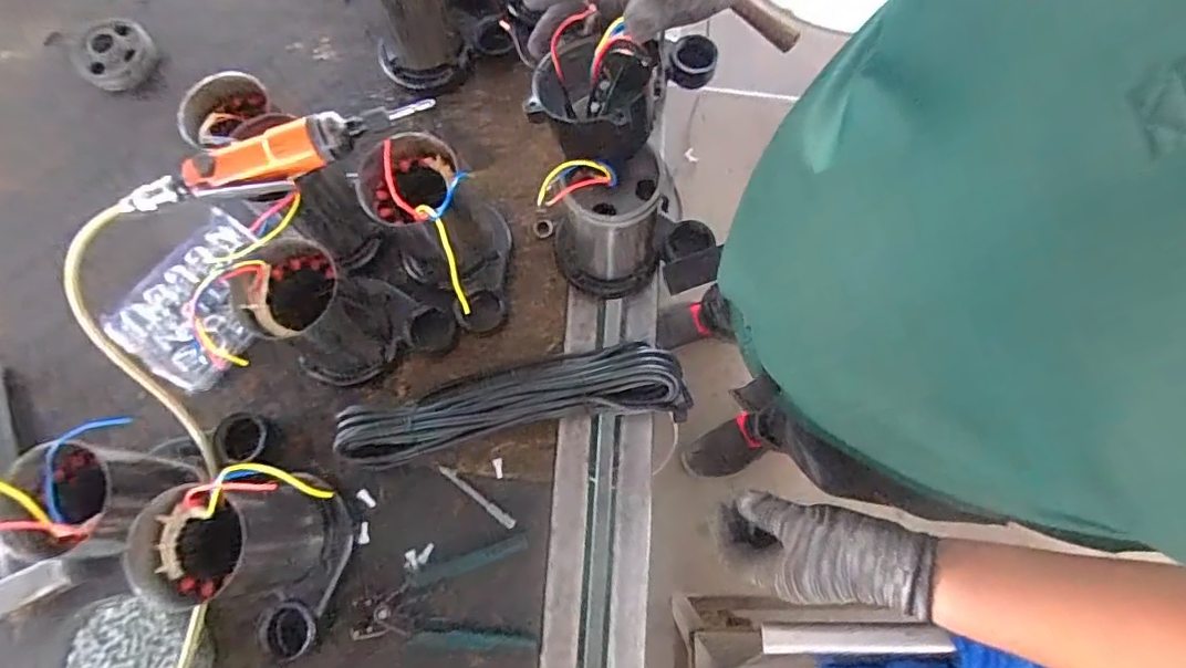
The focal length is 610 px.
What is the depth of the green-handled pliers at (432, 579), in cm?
60.6
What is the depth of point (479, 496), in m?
0.634
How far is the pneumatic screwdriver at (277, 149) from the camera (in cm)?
53.8
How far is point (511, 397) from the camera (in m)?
0.620
